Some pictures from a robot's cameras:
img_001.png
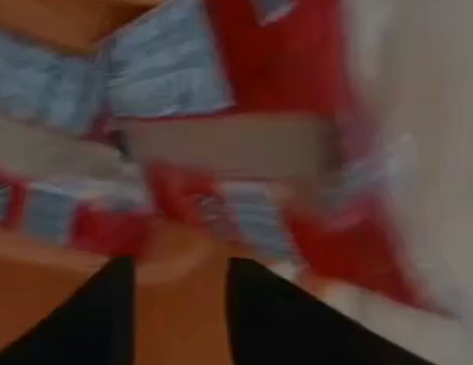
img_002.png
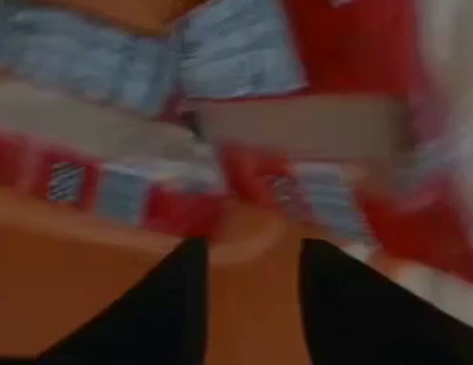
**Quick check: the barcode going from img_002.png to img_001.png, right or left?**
Left

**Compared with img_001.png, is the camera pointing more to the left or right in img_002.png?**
Left

